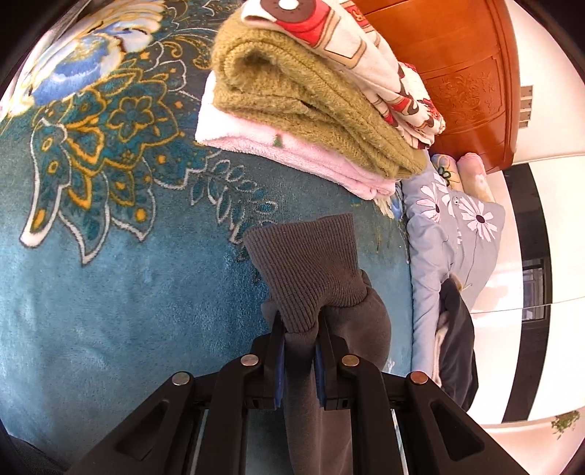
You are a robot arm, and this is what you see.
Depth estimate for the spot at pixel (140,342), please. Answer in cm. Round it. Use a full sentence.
The camera sees the spot at pixel (140,342) at a depth of 10cm.
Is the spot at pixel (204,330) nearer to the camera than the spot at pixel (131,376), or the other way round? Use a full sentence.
Weighing the spot at pixel (131,376) against the spot at pixel (204,330) for camera distance, the nearer is the spot at pixel (131,376).
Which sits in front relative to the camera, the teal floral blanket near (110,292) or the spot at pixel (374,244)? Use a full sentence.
Of the two, the teal floral blanket near (110,292) and the spot at pixel (374,244), the one nearest the camera is the teal floral blanket near (110,292).
